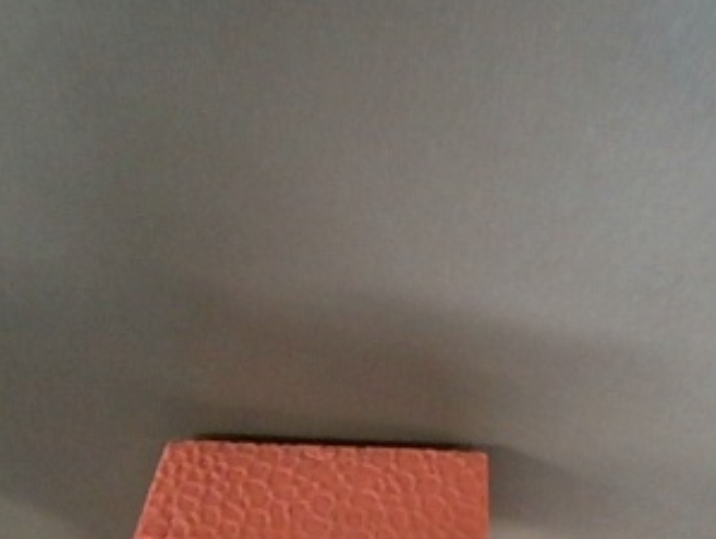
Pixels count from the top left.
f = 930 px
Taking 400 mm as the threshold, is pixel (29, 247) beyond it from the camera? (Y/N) N.
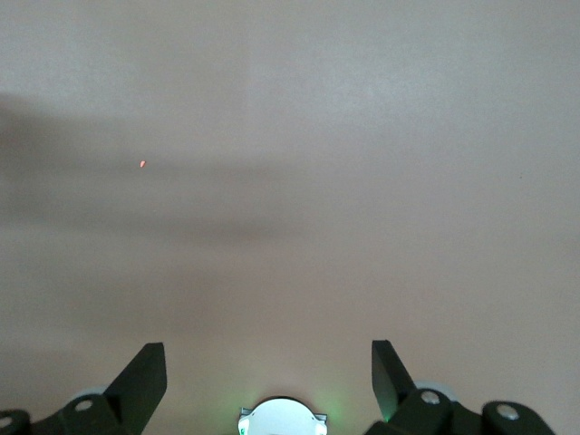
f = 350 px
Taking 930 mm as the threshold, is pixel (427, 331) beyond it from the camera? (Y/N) N.
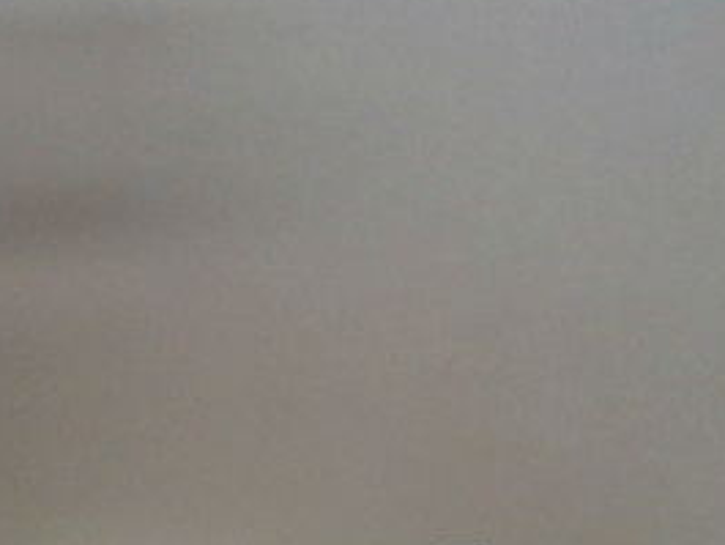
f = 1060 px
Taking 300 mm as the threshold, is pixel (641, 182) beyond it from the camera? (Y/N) Y.
